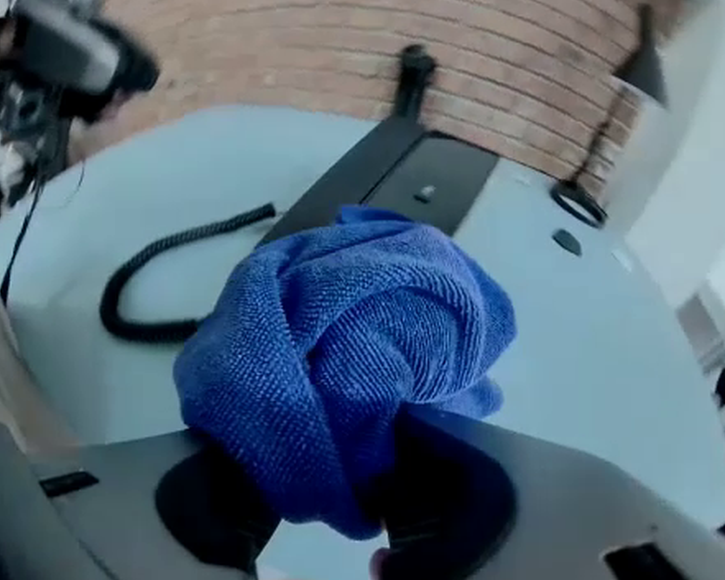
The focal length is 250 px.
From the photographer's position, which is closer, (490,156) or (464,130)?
(490,156)

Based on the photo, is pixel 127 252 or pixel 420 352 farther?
pixel 127 252

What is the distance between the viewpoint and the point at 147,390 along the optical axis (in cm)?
11.5

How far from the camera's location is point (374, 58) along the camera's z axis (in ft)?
1.631

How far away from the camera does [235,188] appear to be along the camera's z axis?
27.3cm

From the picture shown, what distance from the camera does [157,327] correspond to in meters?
0.136

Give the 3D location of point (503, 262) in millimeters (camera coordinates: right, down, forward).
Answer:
(156, -29, 255)

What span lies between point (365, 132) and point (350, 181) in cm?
43.5

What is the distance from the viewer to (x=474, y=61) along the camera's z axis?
1.463 feet

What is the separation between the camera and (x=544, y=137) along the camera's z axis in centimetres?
51.9

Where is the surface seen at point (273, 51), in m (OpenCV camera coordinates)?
(-0.247, -0.696, 0.518)

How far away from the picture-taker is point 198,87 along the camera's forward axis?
61.9 centimetres

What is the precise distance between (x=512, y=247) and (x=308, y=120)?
21.90 inches

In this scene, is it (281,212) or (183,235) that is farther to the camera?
(281,212)

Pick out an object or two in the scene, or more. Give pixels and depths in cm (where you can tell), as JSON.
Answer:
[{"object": "cloth", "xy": [342, 336]}, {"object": "telephone", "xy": [393, 179], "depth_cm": 18.3}]

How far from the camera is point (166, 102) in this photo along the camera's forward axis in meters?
0.668

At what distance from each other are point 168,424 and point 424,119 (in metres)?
0.772

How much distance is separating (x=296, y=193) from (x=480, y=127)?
1.891ft
